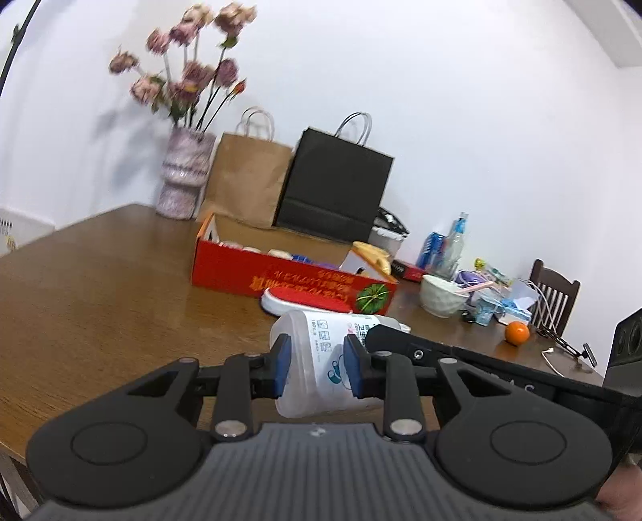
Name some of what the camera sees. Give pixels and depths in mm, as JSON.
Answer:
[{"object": "brown counter", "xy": [100, 304], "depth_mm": 268}, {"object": "white bowl", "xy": [441, 296], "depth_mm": 602}]

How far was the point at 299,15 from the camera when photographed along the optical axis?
2.192ft

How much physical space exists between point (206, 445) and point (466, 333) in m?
0.635

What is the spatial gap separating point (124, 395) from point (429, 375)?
0.094 meters

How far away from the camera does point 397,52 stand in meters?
0.747

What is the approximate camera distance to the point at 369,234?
2.640ft

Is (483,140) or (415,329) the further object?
(483,140)

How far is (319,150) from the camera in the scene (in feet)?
2.380

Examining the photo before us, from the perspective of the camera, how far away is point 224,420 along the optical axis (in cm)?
6.2

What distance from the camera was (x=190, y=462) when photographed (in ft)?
0.148

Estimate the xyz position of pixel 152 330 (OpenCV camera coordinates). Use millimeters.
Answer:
(-171, 65, 270)

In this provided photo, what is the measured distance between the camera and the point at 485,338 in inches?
22.86

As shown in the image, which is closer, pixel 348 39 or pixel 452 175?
pixel 348 39

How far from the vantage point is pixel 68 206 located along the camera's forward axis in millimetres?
724

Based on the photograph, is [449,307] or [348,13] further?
[348,13]

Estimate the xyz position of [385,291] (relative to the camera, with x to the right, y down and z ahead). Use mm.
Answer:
(108, 39, 485)

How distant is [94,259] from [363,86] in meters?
0.822

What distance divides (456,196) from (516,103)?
0.498m
